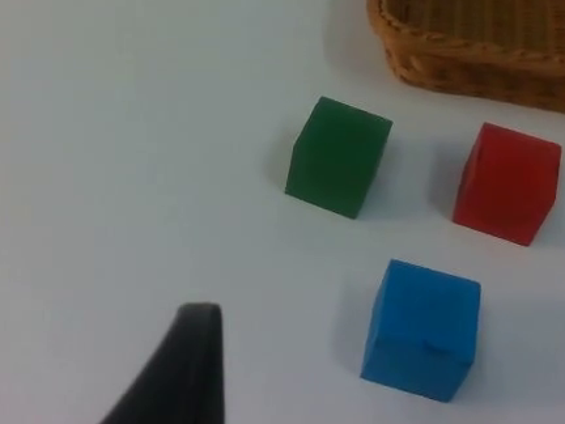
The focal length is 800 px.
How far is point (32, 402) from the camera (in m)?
0.419
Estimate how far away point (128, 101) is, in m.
0.569
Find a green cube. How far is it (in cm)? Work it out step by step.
Location: (340, 157)
Endpoints: (318, 205), (353, 107)
Apparent size = sqrt((353 - 318)**2 + (205 - 107)**2) = 104 px
True size ~ 6.7 cm
Distance from the camera = focal length * true size / apparent size = 800 * 6.7 / 104 = 51.5 cm
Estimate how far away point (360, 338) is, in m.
0.458
